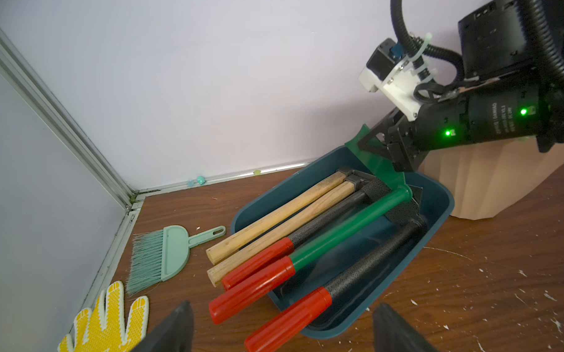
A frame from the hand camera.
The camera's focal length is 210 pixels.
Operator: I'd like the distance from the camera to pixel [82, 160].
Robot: 46.0 cm
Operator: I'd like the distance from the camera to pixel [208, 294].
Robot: 35.2 cm
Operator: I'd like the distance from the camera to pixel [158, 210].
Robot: 51.2 cm
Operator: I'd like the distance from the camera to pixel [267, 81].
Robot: 46.4 cm
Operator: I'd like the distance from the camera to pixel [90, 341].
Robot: 30.8 cm
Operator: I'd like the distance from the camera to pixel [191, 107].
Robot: 47.5 cm
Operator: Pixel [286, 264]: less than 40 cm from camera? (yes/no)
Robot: yes
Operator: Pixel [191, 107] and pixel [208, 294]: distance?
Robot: 36.4 cm
